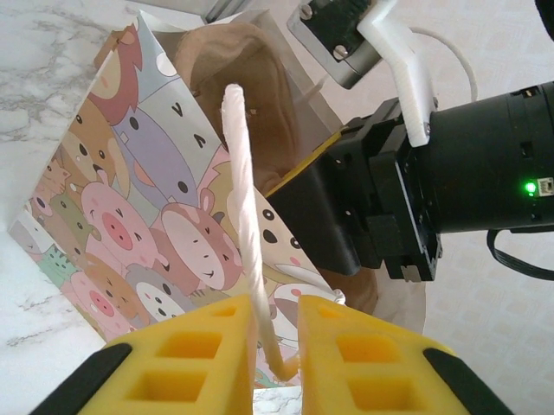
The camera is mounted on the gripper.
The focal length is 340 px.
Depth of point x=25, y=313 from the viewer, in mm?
283 mm
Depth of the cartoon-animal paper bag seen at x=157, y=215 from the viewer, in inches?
7.1 in
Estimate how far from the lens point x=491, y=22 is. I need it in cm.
47.5 cm
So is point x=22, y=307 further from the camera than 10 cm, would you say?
Yes
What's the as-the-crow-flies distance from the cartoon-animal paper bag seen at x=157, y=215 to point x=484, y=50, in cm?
53.2 cm
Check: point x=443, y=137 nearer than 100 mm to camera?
No
